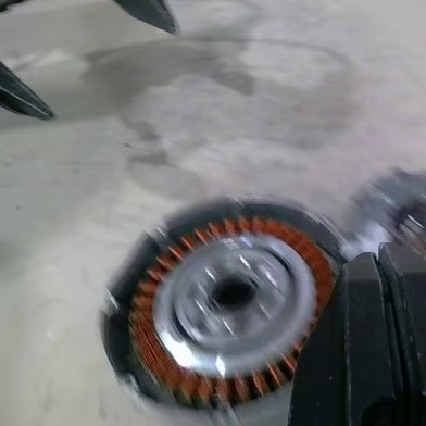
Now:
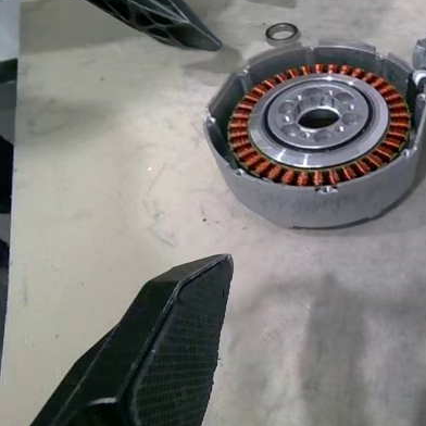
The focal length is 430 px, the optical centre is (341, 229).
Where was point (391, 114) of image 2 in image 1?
[316, 291]
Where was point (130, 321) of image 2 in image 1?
on the gripper
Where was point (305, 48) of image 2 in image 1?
[232, 201]
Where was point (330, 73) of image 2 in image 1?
[254, 231]
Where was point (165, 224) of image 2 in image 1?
[56, 417]
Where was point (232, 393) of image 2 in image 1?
out of view
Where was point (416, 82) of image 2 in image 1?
[342, 253]
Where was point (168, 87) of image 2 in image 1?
[89, 221]
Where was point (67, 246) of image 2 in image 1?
out of view
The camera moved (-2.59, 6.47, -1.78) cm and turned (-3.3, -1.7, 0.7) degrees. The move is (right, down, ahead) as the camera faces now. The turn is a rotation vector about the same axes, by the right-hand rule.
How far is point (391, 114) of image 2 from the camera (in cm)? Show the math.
Same point in image 1: (316, 291)
Lens distortion: small
With the camera's turn undone = (316, 291) rotated by (3.3, 1.7, -0.7) degrees = (330, 266)
Shift in y = 266 - 114 = 152 px
Pixels from centre = 266 - 229 = 37 px
Depth = (focal length * move down - pixels from centre * move ahead) / shift = (430 * 6.47 - 37 * (-1.78)) / 152 = (2782.1 - (-65.86)) / 152 = 2847.96 / 152 = 18.7 cm
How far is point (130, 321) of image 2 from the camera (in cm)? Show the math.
Same point in image 1: it moves with the camera, so can't triangulate
Depth: about 6.7 cm
